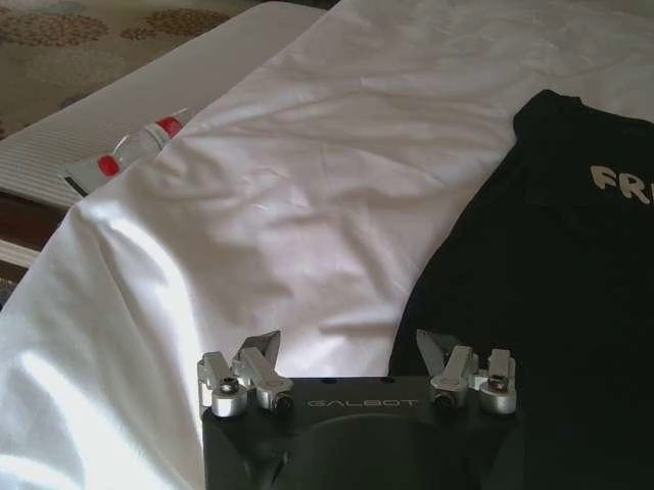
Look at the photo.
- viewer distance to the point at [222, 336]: 0.30 m
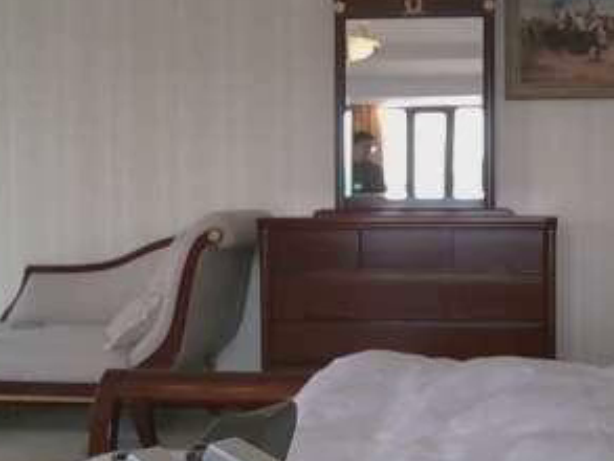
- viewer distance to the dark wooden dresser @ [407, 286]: 3.16 m
